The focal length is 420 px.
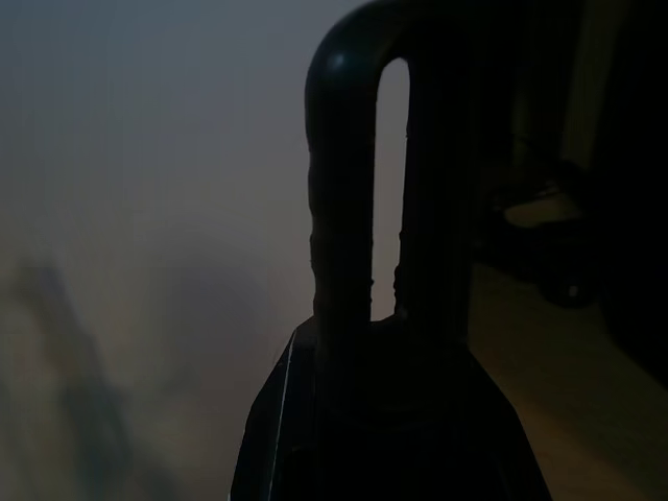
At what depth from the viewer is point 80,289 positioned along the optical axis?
430 mm

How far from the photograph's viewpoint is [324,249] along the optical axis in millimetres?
64

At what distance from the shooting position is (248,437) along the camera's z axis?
2.62 inches

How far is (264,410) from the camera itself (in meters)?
0.069

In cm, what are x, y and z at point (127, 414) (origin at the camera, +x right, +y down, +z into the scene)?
(-23.7, 19.4, 48.5)

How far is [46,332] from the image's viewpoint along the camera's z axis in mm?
465

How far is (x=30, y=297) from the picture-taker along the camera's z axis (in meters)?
0.452

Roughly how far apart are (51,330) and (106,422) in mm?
129

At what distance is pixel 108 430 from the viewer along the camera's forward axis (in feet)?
1.656

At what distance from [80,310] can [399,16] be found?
48.0 centimetres

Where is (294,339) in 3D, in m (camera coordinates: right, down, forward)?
(-0.007, 0.017, 0.078)

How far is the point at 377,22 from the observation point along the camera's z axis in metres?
0.061

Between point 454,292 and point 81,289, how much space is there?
1.492 ft

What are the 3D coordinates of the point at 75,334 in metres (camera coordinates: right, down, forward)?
(-0.279, 0.096, 0.456)

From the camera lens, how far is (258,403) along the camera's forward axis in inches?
2.78
